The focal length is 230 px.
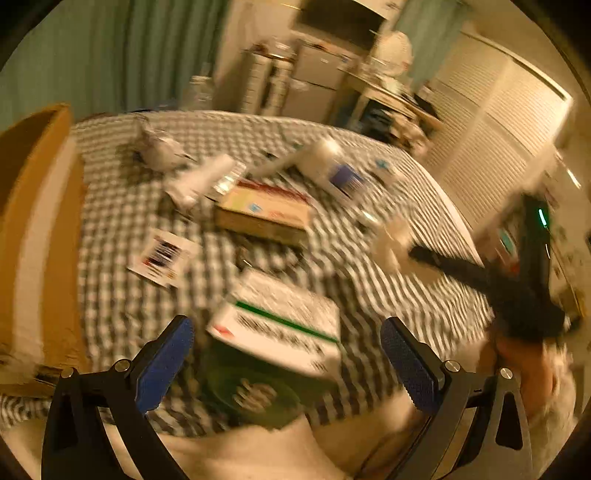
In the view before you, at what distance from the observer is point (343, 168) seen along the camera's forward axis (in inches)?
12.88

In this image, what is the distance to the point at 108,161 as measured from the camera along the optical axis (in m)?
0.262

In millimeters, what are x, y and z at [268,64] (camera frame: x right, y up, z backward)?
(-121, 1239, -1120)

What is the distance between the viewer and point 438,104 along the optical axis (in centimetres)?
166.2

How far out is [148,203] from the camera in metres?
0.256

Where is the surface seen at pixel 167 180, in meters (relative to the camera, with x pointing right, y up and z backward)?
(-0.172, 0.102, -0.283)

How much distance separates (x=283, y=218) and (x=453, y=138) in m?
2.450

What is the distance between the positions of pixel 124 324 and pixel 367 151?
551 mm

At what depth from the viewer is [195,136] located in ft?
1.141

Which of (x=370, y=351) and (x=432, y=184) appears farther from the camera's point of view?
(x=432, y=184)

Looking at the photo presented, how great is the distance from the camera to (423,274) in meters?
0.204

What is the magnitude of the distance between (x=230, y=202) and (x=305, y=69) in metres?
1.570

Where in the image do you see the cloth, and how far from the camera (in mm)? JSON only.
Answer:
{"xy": [391, 243], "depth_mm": 215}

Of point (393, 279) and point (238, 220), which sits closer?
point (238, 220)

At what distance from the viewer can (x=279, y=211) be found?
25.9cm

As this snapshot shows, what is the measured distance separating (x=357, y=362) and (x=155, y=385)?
0.212 m

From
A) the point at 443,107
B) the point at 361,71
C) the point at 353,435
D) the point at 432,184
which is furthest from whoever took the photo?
the point at 443,107

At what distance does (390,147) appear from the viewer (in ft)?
1.825
